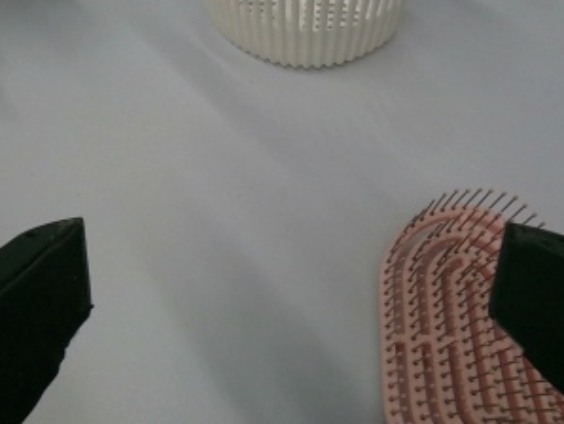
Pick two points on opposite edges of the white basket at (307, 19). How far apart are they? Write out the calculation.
Real size ≈ 11.8 cm
Edge pixels: (212, 20), (396, 20)
Apparent size = 396 - 212 = 184 px
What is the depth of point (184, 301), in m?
0.19
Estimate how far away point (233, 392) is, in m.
0.17
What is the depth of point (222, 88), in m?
0.26
